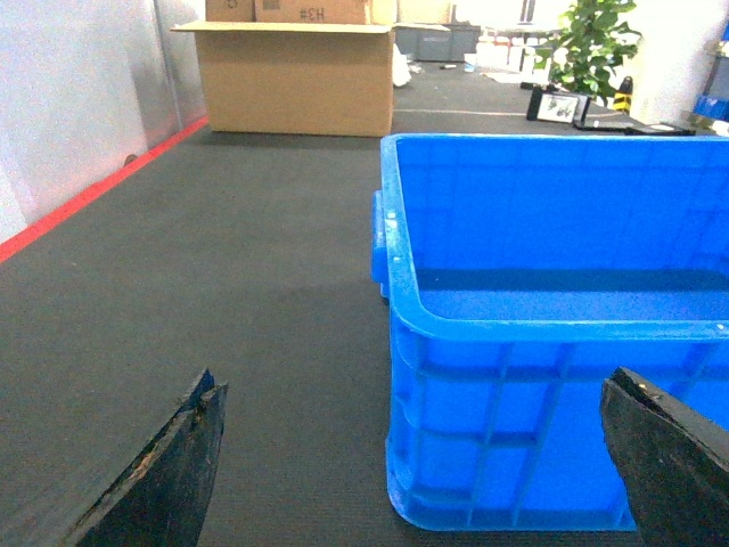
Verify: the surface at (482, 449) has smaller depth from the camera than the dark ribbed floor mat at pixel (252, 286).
Yes

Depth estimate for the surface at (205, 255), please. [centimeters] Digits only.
61.1

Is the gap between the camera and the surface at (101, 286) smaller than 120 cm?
Yes

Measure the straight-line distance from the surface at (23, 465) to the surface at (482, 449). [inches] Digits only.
12.7

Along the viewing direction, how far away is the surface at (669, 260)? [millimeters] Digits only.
544

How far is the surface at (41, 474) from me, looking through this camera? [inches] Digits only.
12.8

